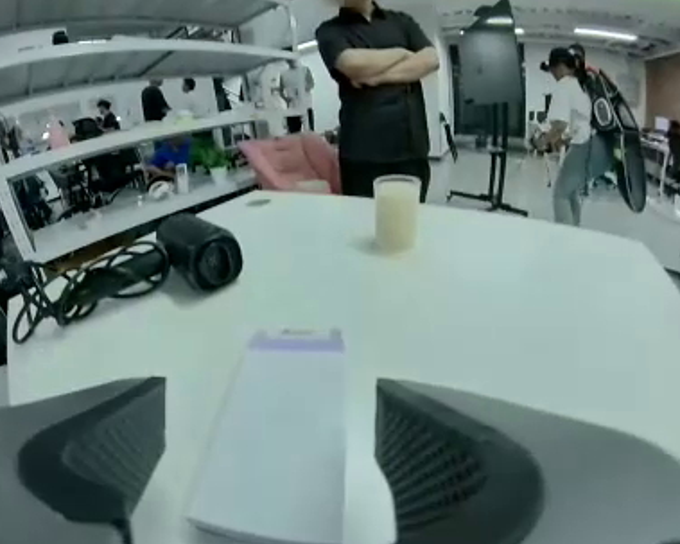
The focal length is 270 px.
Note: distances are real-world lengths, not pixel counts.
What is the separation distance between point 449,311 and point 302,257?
7.16 inches

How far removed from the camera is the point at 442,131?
4.885 meters

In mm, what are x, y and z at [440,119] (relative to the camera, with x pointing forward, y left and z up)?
(4595, -1957, 2700)

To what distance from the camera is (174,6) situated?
100.0cm

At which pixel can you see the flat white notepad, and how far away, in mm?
[280, 429], 142 mm

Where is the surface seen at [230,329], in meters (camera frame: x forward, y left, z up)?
(0.224, 0.095, -0.053)

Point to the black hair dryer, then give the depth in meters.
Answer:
(201, 252), 0.246 meters

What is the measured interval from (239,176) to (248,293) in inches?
57.88

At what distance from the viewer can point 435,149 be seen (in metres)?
4.954

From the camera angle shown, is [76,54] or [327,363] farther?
[76,54]

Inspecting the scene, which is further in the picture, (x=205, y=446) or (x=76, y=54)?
(x=76, y=54)

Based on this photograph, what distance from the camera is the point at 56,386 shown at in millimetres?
140

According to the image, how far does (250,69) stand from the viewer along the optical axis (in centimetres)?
170.3

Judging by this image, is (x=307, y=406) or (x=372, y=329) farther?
(x=372, y=329)

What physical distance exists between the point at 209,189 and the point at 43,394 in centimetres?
139.0

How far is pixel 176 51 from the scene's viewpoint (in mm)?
901

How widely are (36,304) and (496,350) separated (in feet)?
1.368

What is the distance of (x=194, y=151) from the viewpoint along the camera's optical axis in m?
1.286

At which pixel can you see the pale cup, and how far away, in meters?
(397, 210), 0.323 meters

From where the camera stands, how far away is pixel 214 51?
1061 millimetres
